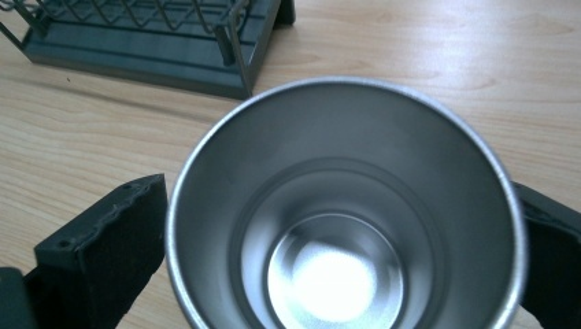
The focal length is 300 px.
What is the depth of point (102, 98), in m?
0.23
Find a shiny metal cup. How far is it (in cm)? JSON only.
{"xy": [345, 226], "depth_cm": 11.1}
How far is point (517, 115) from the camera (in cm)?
17.3
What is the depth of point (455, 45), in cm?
21.2
